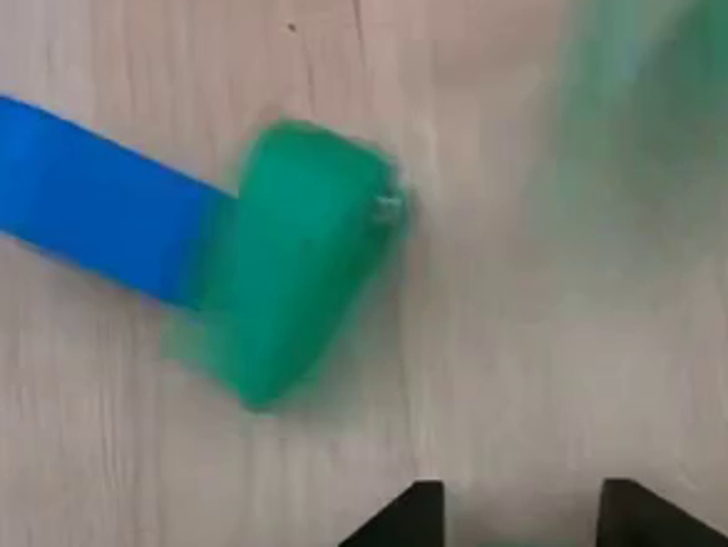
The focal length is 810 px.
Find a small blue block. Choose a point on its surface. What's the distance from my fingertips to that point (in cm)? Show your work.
Where the fingertips would meet: pixel (519, 517), depth ≈ 11.0 cm
Small blue block: pixel (43, 180), depth ≈ 10.6 cm
Ahead = object depth - fingertip depth = 10.6 - 11.0 = -0.4 cm
Right of the fingertips ≈ -6.3 cm
Down from the fingertips ≈ -4.5 cm
Straight-line distance = √(ahead² + right² + down²) = √((-0.4)² + (-6.3)² + (-4.5)²) = 7.8 cm
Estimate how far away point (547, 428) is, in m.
0.111
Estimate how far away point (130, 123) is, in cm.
12.9
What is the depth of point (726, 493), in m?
0.107
